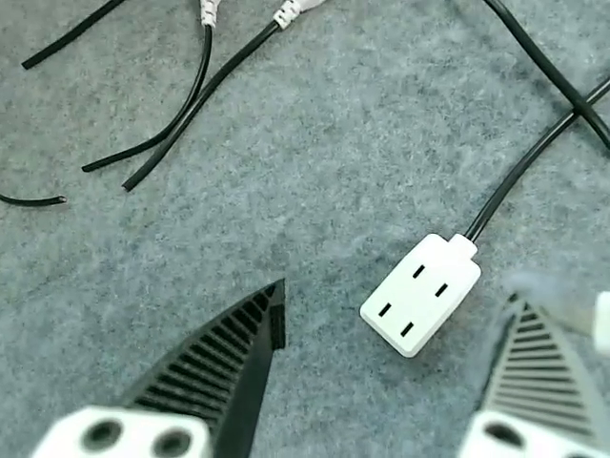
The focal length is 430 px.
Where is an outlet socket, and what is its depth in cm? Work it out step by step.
Pixel: (419, 294)
Edge pixels: (382, 337), (467, 240)
Span in pixels = sqrt((467 - 382)^2 + (337 - 240)^2) = 129 px
Actual span ≈ 5.6 cm
Distance from the camera = focal length * actual span / span in pixels = 430 * 5.6 / 129 = 18.7 cm
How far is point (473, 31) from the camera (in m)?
0.221
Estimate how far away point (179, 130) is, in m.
0.251
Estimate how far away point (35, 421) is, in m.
0.234
